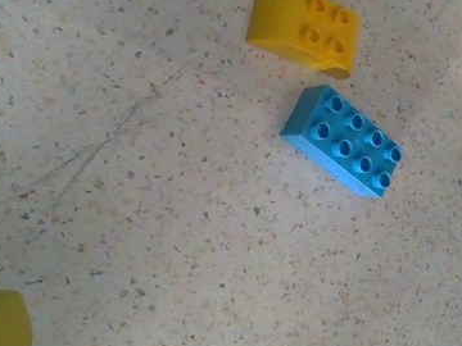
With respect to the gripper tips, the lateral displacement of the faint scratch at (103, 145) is 74 millimeters to the left.
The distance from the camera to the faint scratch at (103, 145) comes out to 214 millimeters.
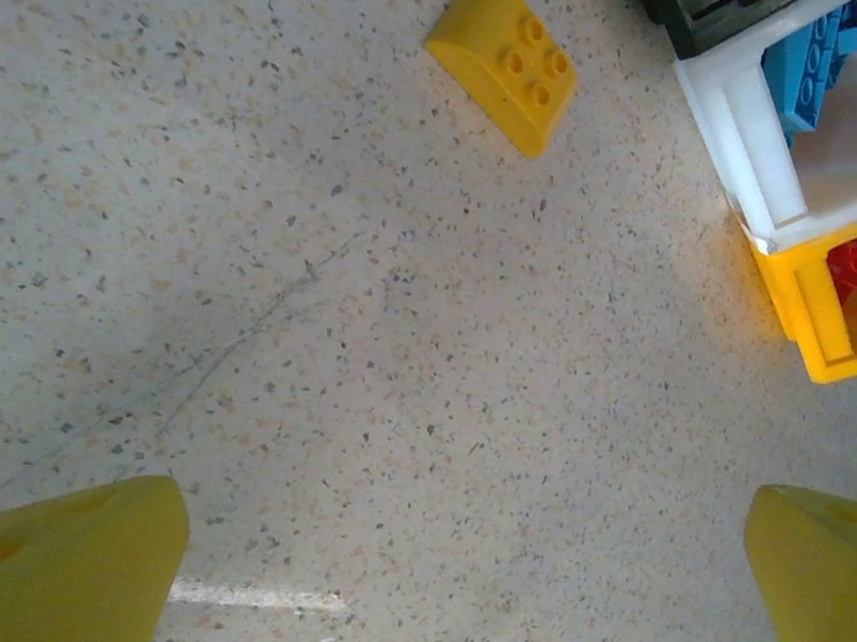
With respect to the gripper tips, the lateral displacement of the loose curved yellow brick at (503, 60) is 12 millimeters to the right.
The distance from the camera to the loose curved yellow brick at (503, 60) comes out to 196 millimeters.
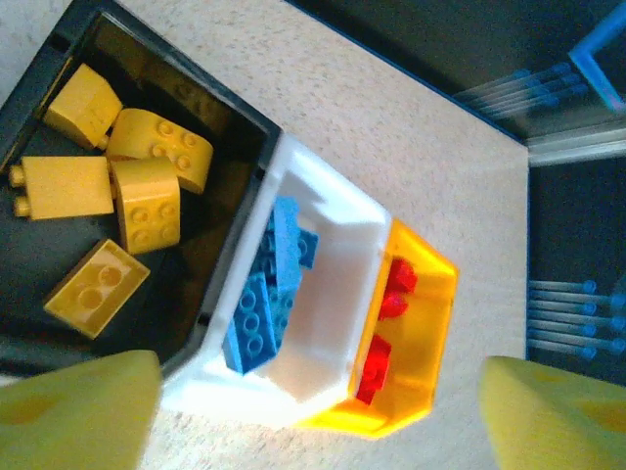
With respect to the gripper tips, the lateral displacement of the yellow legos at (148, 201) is 97 millimeters to the left.
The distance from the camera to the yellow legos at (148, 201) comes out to 214 millimeters.
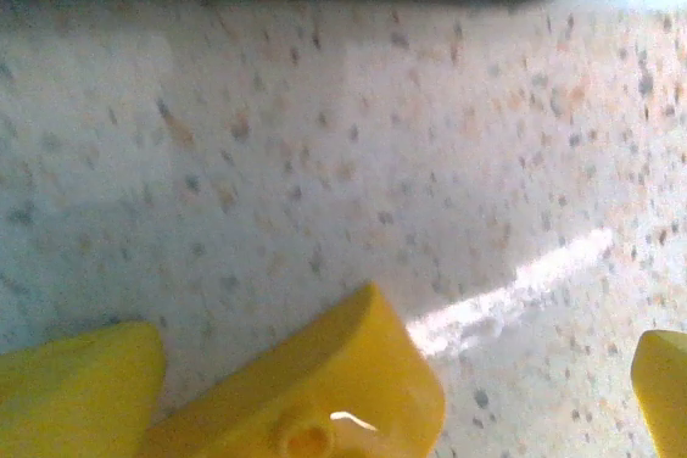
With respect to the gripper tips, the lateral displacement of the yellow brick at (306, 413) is 16 millimeters to the left.
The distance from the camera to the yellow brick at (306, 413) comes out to 82 millimeters.
